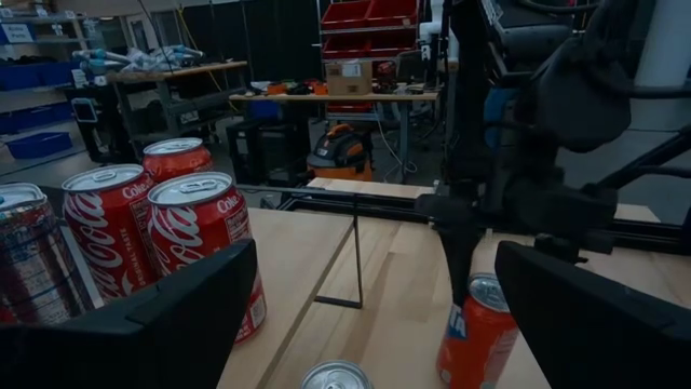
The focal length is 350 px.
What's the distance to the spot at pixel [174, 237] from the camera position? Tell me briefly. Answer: 0.7 feet, roughly.
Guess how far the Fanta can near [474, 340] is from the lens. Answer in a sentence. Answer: It's roughly 1.1 feet from the lens.
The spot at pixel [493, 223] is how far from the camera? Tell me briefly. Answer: 1.1 feet.
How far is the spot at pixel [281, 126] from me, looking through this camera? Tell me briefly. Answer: 10.2 feet from the camera.
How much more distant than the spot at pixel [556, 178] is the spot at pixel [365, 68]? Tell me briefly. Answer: Just about 8.6 feet.
